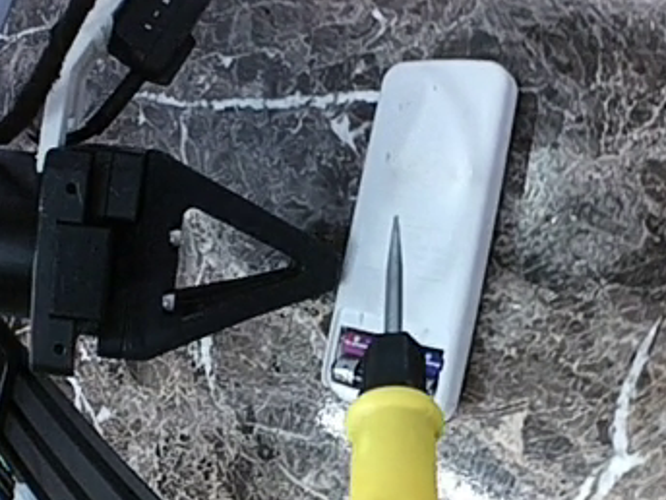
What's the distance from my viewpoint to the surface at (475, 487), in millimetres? About 222 millimetres
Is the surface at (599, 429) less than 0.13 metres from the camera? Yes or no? No
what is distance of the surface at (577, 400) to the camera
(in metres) About 0.206 metres
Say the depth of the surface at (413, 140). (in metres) About 0.240 metres
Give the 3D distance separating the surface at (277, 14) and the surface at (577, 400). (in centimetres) About 23.5 centimetres
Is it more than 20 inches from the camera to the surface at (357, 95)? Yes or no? No
